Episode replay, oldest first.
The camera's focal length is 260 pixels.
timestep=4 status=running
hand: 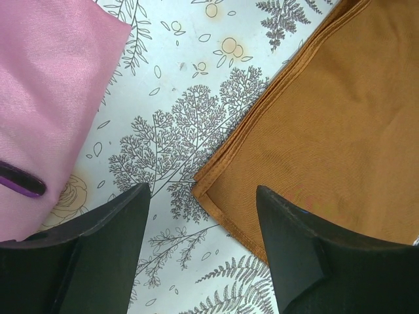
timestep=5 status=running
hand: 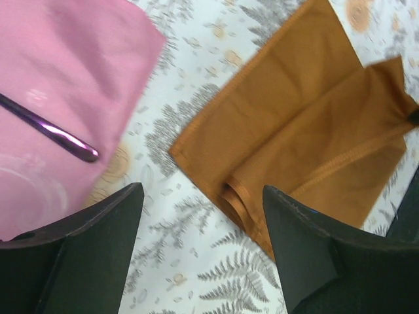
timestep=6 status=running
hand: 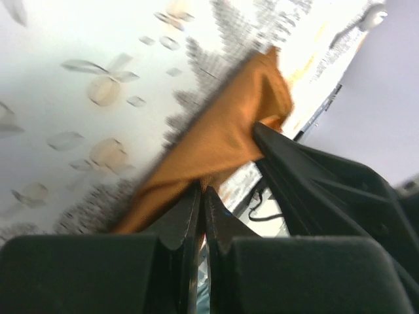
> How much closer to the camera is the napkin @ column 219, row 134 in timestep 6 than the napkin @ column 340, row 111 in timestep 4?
3.6 inches
